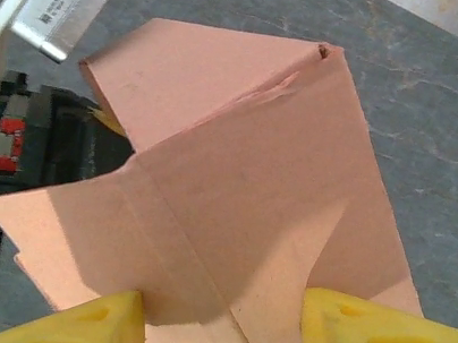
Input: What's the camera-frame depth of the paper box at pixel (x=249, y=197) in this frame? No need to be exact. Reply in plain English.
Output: Measured from the camera, the paper box is 3 inches away.
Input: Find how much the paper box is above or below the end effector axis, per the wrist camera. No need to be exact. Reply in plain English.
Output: According to the wrist camera, the paper box sits relative to the claw's center line at 1 inch up.
